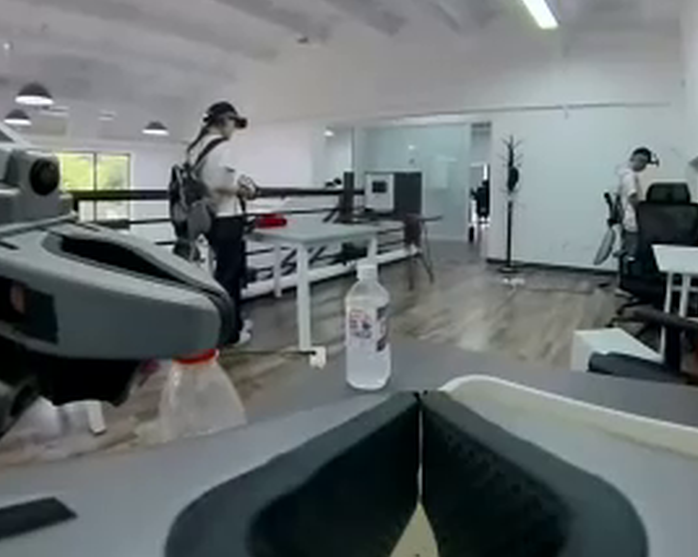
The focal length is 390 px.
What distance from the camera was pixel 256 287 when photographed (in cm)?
389.6

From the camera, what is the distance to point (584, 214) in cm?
415.1

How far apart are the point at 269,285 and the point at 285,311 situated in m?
0.468

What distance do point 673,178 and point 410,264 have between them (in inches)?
134.32

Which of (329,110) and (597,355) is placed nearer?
(597,355)

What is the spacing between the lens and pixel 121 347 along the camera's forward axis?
0.442 ft

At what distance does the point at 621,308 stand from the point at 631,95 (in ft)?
8.743

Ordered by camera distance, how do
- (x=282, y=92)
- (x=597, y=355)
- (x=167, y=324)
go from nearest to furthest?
(x=167, y=324) → (x=597, y=355) → (x=282, y=92)

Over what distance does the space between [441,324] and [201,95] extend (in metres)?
5.607

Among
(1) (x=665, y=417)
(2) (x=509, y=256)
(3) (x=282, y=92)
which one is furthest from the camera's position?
(3) (x=282, y=92)

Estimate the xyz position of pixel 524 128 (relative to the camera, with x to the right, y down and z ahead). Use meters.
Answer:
(2.230, -1.887, 4.421)

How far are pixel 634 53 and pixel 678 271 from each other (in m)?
3.811

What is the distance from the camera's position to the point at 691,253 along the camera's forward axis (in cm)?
165.7

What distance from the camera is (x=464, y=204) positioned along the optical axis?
5.201 m

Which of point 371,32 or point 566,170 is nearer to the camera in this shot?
point 566,170

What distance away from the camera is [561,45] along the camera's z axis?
387.8cm

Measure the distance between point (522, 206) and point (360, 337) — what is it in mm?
4653

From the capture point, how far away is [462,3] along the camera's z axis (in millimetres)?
4051

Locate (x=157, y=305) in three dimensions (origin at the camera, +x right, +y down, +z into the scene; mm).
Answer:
(-66, 11, 136)

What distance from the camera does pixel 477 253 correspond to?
5243mm

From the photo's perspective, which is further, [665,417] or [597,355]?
[597,355]

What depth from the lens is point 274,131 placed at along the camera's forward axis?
5830 millimetres

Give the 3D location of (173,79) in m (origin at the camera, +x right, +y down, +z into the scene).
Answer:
(-3.120, -3.239, 6.035)
